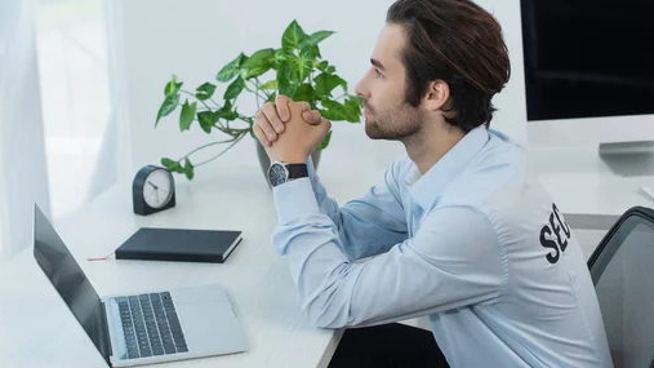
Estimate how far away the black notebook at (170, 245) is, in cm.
186.5
